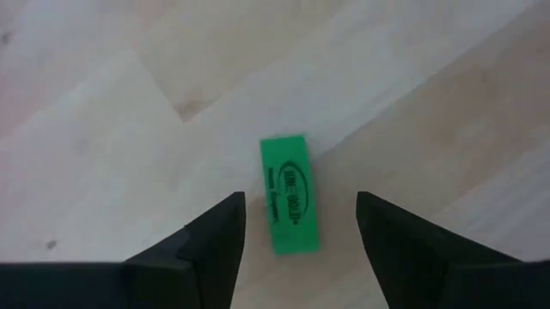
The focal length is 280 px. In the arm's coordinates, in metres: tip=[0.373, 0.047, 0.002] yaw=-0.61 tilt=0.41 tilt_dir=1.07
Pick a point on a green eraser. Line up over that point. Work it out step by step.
Green eraser: pixel (285, 160)
Where the gripper would land: (302, 204)
Gap right in the picture: about -0.008 m
Gap up in the picture: about 0.018 m
Picture right, in the arm's axes = (cos(yaw), sin(yaw)) = (cos(-0.61), sin(-0.61)) = (0.820, -0.573)
Picture up, in the arm's axes = (-sin(yaw), cos(yaw)) = (0.573, 0.820)
Move = gap right * picture right + gap up * picture up = -0.008 * (0.820, -0.573) + 0.018 * (0.573, 0.820) = (0.004, 0.019) m
New position = tip + move = (0.373, 0.047) + (0.004, 0.019) = (0.377, 0.066) m
Length of the move = sqrt(0.004^2 + 0.019^2) = 0.019 m
Lined up before the move (within 0.02 m)? 0.019 < 0.02, so yes
